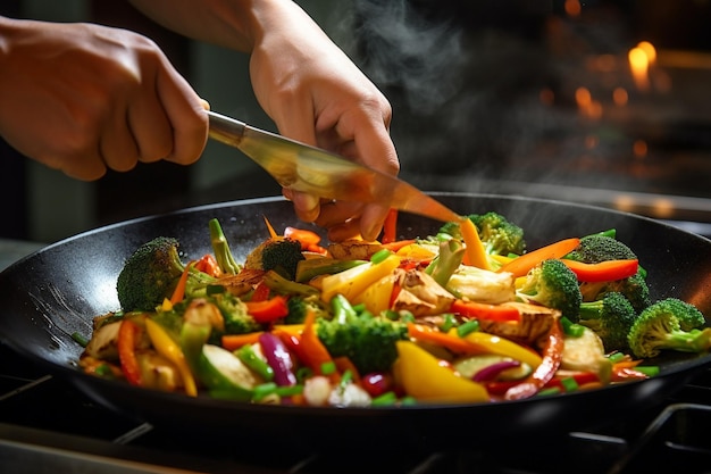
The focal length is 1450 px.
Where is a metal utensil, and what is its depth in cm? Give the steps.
Pixel: (324, 171)
Edge pixels: (210, 130), (460, 218)
Apparent size = √((460 − 210)² + (218 − 130)²) = 265 px
Physical size ≈ 17.7 cm
Depth = focal length × physical size ÷ apparent size = 1450 × 17.7 ÷ 265 = 96.8 cm
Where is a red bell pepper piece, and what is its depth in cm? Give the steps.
Pixel: (544, 366)
Edge pixels: (519, 399), (562, 329)
Apparent size = √((562 − 519)² + (399 − 329)²) = 82 px
Physical size ≈ 5.0 cm
Depth = focal length × physical size ÷ apparent size = 1450 × 5.0 ÷ 82 = 88.4 cm
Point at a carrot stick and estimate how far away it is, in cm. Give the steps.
Pixel: (540, 256)
Edge pixels: (496, 271), (579, 240)
Apparent size = √((579 − 496)² + (271 − 240)²) = 89 px
Physical size ≈ 6.3 cm
Depth = focal length × physical size ÷ apparent size = 1450 × 6.3 ÷ 89 = 102.6 cm
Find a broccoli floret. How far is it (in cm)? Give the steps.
Pixel: (156, 275)
Edge pixels: (117, 290), (191, 266)
Apparent size = √((191 − 117)² + (290 − 266)²) = 78 px
Physical size ≈ 5.4 cm
Depth = focal length × physical size ÷ apparent size = 1450 × 5.4 ÷ 78 = 100.4 cm
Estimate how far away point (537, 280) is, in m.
0.978
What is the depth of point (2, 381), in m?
0.944
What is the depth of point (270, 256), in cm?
103.0
